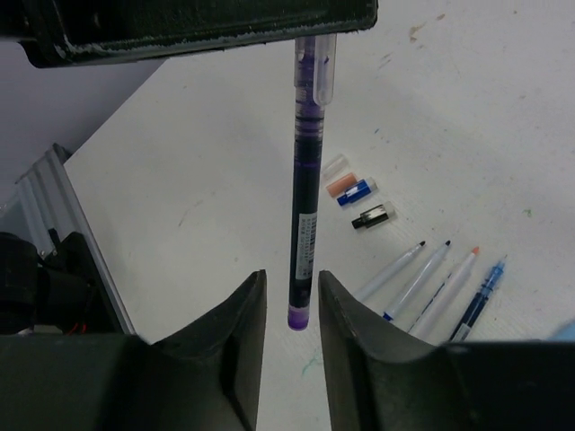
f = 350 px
Tell me the sideways offset of the stubby purple pen cap @ 298,316 relative to the end effector. Answer in m. Answer in JSON. Use signs: + is right.
=> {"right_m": 0.003}
